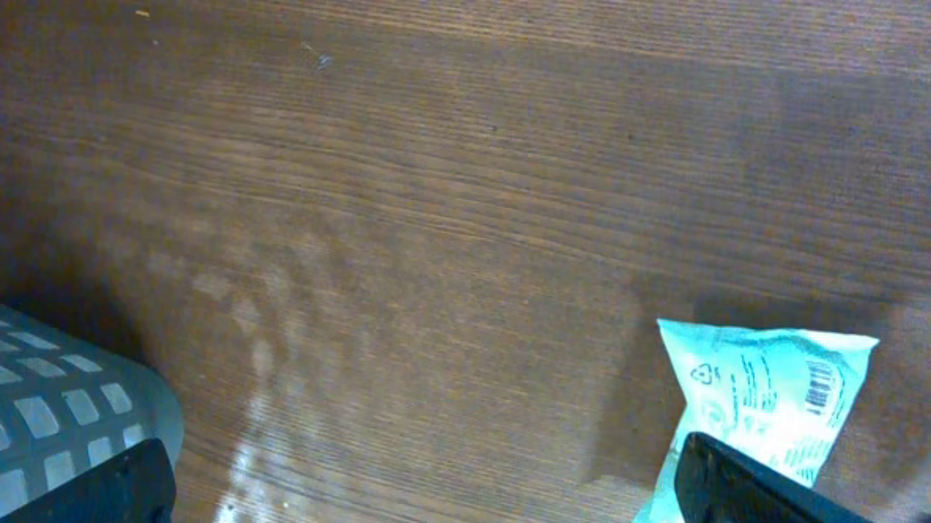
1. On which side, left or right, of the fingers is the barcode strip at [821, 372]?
Right
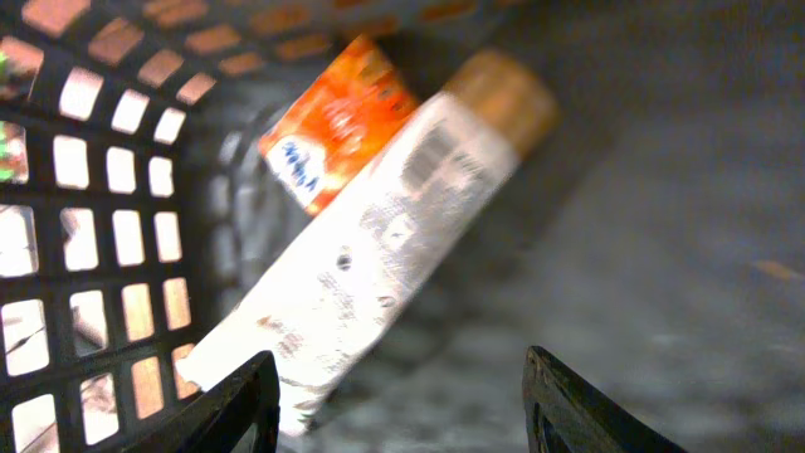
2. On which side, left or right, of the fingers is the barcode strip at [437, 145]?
Right
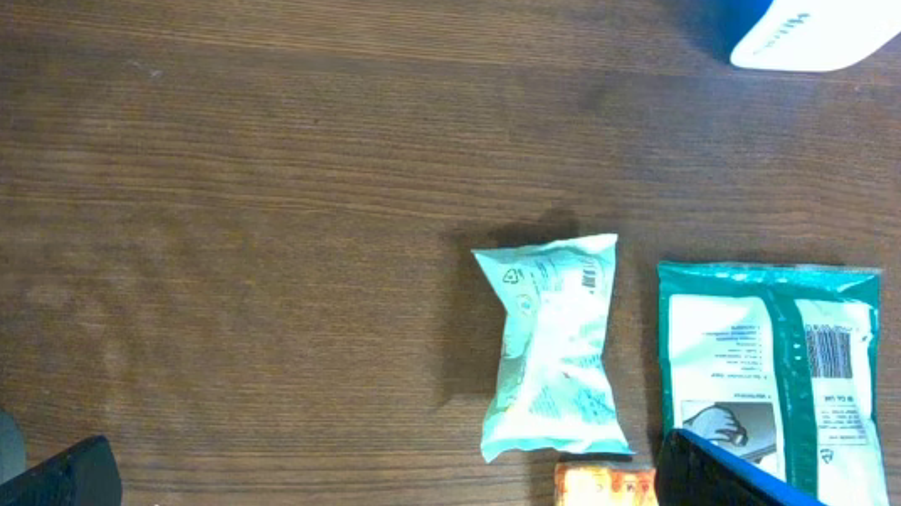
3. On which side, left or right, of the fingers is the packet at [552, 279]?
Right
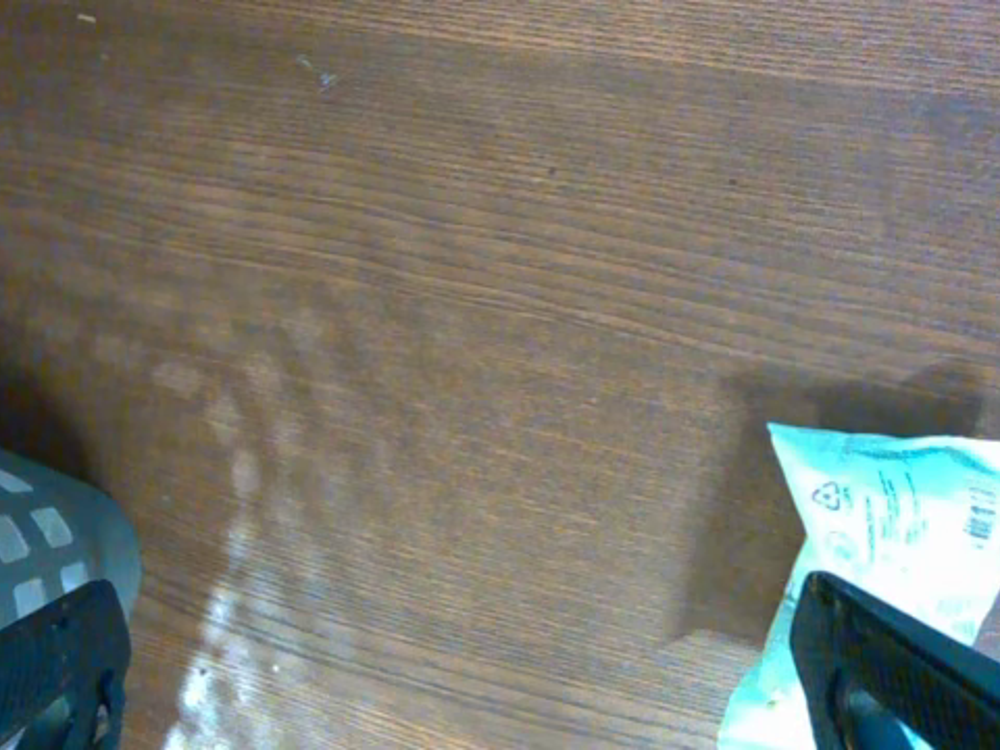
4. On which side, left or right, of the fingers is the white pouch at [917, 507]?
Right
